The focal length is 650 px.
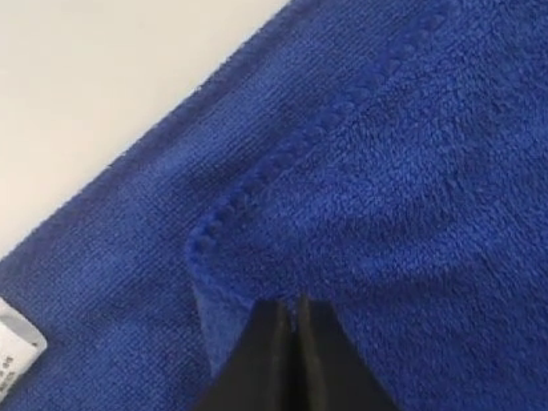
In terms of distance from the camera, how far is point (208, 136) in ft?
0.54

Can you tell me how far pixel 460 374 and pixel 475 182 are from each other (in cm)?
4.5

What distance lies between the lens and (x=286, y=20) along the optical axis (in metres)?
0.16

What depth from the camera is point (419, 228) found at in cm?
15.3

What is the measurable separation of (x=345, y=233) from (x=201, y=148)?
0.04 m

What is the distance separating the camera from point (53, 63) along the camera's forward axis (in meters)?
0.17

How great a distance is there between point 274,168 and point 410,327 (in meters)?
0.05

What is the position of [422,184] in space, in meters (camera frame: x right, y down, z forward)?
(0.034, -0.005, 0.151)

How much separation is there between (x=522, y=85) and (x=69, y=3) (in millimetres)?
114

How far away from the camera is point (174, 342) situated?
0.541ft

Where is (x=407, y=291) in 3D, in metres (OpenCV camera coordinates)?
(0.031, 0.020, 0.154)

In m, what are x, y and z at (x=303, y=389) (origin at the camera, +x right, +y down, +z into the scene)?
(0.004, 0.025, 0.090)

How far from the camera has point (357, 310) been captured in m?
0.15

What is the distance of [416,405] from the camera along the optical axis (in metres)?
0.16

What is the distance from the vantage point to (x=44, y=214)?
0.17 m

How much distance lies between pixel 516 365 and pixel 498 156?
0.163ft

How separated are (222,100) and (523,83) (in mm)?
72

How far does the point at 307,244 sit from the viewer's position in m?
0.15
